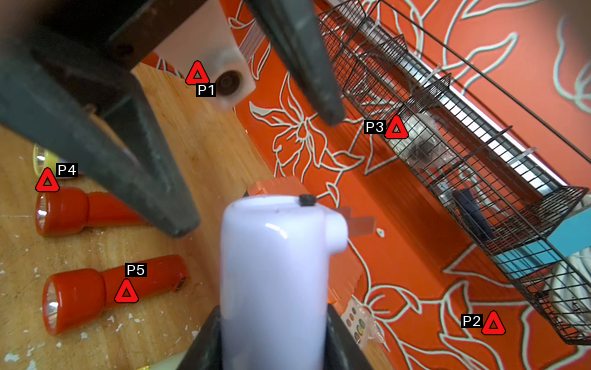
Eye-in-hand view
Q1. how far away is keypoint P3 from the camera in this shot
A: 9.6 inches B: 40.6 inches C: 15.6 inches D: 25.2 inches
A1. C: 15.6 inches

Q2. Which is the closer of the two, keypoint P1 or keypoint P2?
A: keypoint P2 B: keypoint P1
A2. B: keypoint P1

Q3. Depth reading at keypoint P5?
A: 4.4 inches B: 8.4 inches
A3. B: 8.4 inches

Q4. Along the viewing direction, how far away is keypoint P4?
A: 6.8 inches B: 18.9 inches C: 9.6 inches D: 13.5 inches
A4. C: 9.6 inches

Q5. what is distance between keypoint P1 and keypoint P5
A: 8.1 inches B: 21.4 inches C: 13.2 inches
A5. A: 8.1 inches

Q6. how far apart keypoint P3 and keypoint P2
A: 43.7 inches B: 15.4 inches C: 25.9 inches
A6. B: 15.4 inches

